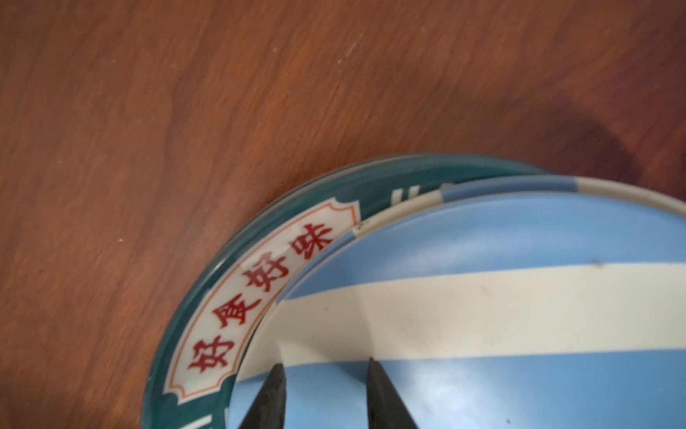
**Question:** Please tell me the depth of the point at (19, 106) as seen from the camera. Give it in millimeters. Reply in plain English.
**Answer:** Along the camera's viewing axis, the point at (19, 106) is 89 millimeters out.

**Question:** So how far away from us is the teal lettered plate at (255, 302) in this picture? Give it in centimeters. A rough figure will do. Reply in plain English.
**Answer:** From the lens, the teal lettered plate at (255, 302) is about 8 centimeters away.

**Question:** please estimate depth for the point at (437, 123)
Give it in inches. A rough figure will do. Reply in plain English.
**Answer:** The estimated depth of the point at (437, 123) from the camera is 4 inches.

